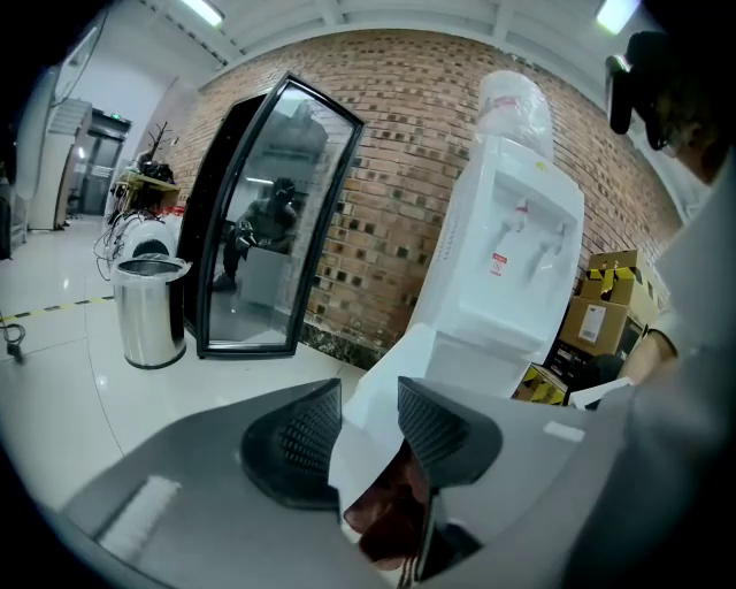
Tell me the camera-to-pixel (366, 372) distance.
Somewhere near 75.8 cm.
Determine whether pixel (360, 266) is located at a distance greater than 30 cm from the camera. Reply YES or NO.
YES
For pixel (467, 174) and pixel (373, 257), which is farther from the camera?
Pixel (373, 257), it's more distant.
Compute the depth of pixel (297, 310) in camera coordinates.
Its depth is about 64.3 cm.
